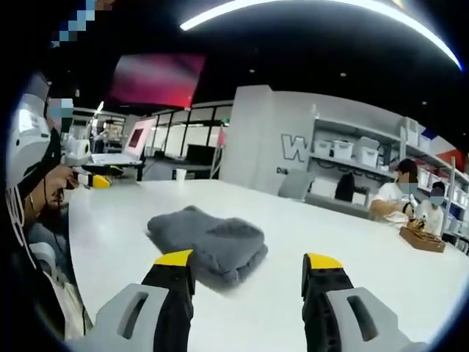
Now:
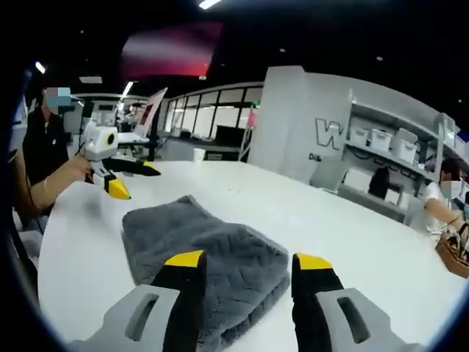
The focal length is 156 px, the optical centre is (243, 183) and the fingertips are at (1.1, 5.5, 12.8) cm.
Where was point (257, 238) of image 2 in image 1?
[246, 224]
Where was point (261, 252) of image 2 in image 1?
[248, 231]
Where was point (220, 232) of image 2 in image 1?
[223, 223]
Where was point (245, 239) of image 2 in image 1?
[239, 225]
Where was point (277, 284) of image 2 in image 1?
[258, 250]
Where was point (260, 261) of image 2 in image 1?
[248, 237]
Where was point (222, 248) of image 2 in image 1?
[225, 232]
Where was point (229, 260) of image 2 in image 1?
[230, 238]
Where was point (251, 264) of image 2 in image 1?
[242, 238]
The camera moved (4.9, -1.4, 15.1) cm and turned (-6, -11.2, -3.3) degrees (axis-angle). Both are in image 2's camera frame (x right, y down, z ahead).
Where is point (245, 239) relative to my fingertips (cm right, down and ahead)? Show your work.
In image 1: (239, 225)
Lens distortion: small
Corrected for the turn = (239, 225) rotated by (6, 11.2, 3.3) degrees = (268, 209)
Disparity in y = 209 − 239 = -30 px
Pixels from centre = 209 − 183 = 26 px
Depth = (focal length × move down − pixels from centre × move ahead) ÷ disparity = (156 × (-1.4) − 26 × 15.1) ÷ (-30) = (-218.4 − 392.6) ÷ (-30) = -611 ÷ (-30) = 20.4 cm
Right of the camera ≈ 0.3 cm
Down from the camera ≈ 7.7 cm
Offset = (right, down, depth) − fingertips = (0.3, 7.7, 20.4) − (1.1, 5.5, 12.8) = (-0.8, 2.2, 7.6) cm
Between the fingers? no
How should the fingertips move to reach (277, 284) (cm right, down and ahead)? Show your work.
In image 1: (258, 250)
Lens distortion: too large to triangulate
Depth ≈ 16.0 cm
Right of the camera ≈ 4.2 cm
Down from the camera ≈ 12.4 cm
Offset = (right, down, depth) − fingertips = (4.2, 12.4, 16.0) − (1.1, 5.5, 12.8) = (3.1, 6.9, 3.2) cm
Between the fingers? no
